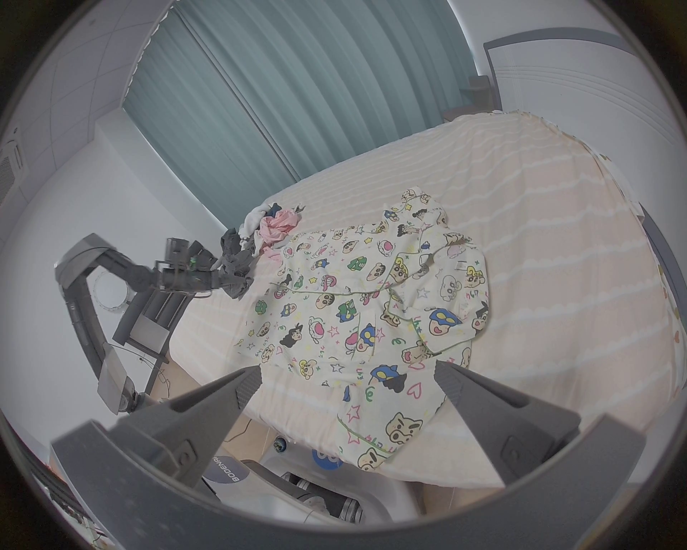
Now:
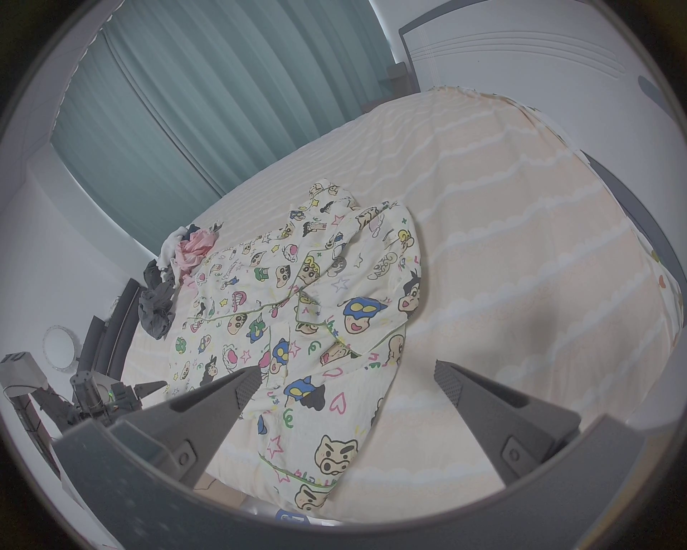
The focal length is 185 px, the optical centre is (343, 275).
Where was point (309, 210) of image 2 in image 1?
[401, 212]
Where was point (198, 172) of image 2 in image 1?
[276, 155]
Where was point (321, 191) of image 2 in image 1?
[413, 198]
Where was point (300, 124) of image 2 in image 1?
[380, 122]
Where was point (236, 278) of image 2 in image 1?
[326, 260]
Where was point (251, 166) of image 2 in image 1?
[327, 155]
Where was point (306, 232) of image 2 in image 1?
[401, 233]
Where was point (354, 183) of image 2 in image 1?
[444, 196]
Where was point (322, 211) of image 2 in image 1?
[414, 216]
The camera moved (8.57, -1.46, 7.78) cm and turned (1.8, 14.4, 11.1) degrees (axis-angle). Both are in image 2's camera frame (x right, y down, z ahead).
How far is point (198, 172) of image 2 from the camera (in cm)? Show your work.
Same point in image 1: (276, 155)
Lens distortion: too large to triangulate
Depth by eye ≈ 122.5 cm
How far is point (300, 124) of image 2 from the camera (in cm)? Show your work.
Same point in image 1: (380, 122)
Lens distortion: too large to triangulate
Depth by eye ≈ 111.3 cm
